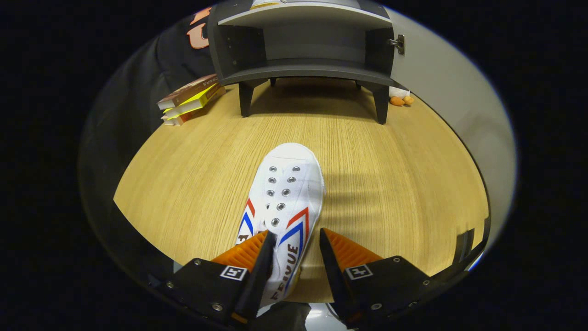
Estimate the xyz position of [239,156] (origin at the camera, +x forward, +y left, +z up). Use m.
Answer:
(0.238, 0.099, 0.030)

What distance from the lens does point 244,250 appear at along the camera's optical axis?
10.0 centimetres

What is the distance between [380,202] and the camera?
0.177 m

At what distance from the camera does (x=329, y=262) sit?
0.096 m

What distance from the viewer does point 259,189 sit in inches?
6.44

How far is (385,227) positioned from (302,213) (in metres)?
0.111

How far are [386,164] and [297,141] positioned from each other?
156 mm

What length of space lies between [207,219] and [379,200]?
23.5 centimetres

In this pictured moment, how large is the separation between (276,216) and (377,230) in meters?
0.123

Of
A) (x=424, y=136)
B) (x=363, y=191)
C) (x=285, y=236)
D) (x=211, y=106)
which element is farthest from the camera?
(x=211, y=106)

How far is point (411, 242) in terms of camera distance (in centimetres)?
13.5

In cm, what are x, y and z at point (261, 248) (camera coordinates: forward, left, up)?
(10.6, 3.0, -7.2)

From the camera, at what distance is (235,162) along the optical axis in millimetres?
230

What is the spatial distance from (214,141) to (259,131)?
0.316ft

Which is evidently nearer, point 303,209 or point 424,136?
point 303,209

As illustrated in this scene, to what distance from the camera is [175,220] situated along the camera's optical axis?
0.538 ft

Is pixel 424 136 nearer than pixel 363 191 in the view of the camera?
No

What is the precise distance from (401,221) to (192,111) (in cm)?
60.1

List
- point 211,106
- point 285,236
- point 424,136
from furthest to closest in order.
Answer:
point 211,106, point 424,136, point 285,236

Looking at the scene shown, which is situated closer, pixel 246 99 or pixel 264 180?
pixel 264 180

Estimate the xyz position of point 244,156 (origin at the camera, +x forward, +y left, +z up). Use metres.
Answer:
(0.237, 0.088, 0.028)

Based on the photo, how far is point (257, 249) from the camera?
104 mm

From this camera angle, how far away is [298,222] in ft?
0.447
